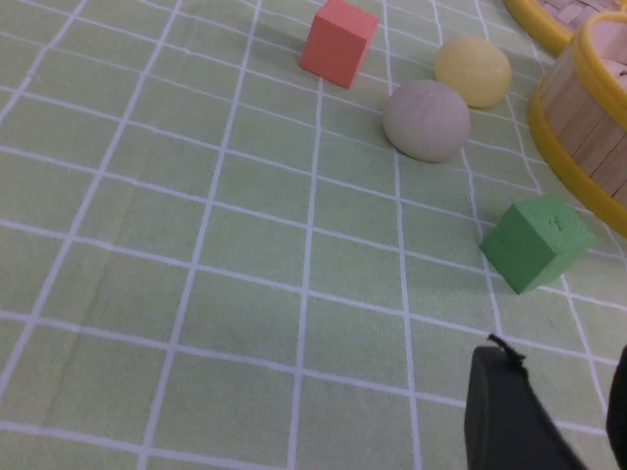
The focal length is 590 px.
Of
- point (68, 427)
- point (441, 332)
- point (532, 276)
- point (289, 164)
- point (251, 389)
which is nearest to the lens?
point (68, 427)

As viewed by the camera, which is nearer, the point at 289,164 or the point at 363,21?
the point at 289,164

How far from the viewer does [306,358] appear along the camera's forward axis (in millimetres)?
231

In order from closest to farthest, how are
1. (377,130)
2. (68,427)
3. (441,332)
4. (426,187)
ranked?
1. (68,427)
2. (441,332)
3. (426,187)
4. (377,130)

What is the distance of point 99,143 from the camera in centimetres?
27.6

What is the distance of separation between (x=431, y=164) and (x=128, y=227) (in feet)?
0.591

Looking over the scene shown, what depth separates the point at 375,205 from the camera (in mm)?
306

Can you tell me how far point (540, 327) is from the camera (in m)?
0.282

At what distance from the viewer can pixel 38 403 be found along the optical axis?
190 mm

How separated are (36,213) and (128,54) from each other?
12.7cm

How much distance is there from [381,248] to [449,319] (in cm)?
4.7

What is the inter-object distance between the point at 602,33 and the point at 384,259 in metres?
0.289

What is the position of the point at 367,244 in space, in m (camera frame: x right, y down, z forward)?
(0.026, 0.005, 0.285)

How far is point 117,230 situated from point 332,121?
0.492 ft

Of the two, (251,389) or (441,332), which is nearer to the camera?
(251,389)

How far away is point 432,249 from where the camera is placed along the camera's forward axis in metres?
0.297

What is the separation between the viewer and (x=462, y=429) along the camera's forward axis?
23.0 cm

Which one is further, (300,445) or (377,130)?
(377,130)

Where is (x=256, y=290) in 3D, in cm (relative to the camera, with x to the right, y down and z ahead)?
(-2.4, 2.3, 24.6)

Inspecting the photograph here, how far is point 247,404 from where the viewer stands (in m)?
0.210

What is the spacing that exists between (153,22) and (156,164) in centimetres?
12.5

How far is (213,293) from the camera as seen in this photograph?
238 millimetres

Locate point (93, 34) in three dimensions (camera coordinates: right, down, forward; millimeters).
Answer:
(-120, -110, 331)
